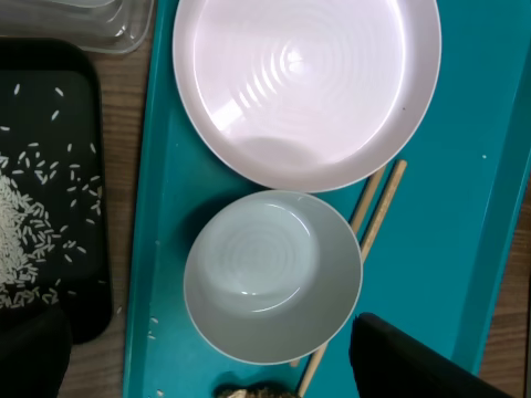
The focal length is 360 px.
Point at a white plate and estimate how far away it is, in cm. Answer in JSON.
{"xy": [305, 73], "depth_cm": 25.5}
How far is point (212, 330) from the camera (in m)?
0.244
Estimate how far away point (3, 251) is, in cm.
24.9
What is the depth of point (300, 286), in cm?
28.0
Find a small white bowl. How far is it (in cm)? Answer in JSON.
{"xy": [273, 272], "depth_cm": 27.7}
